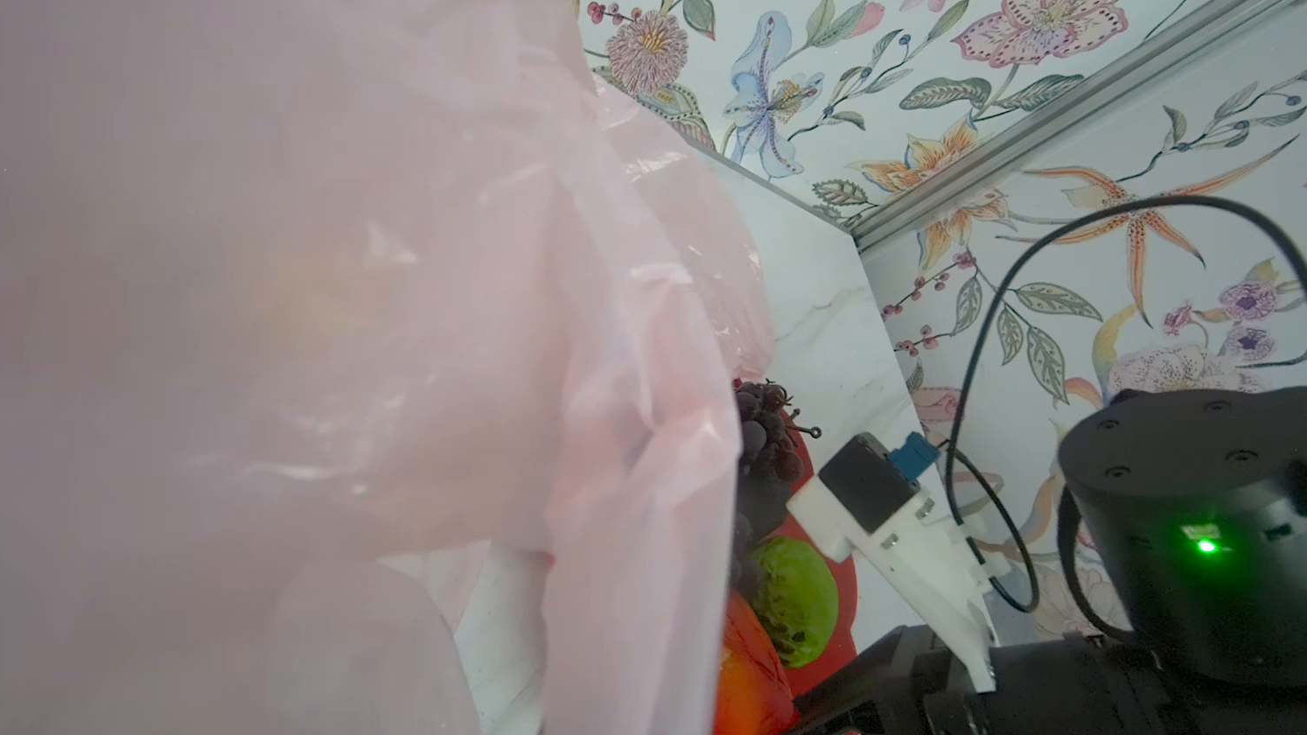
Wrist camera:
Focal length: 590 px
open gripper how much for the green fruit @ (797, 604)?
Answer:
5.1cm
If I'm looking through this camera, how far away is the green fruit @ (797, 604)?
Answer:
33.2cm
